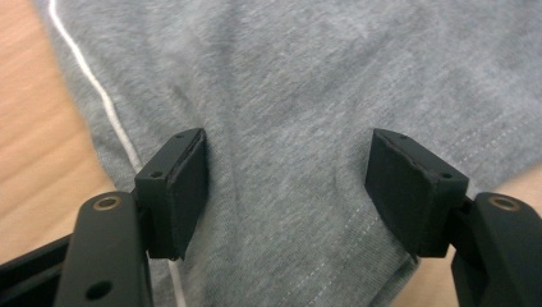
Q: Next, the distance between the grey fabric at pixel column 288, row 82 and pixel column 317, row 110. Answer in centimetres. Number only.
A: 1.6
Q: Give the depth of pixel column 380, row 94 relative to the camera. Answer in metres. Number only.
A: 0.108
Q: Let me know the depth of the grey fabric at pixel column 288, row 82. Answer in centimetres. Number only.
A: 10.9
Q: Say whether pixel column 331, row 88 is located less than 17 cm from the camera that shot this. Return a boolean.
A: true
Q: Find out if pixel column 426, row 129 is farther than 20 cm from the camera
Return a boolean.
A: false
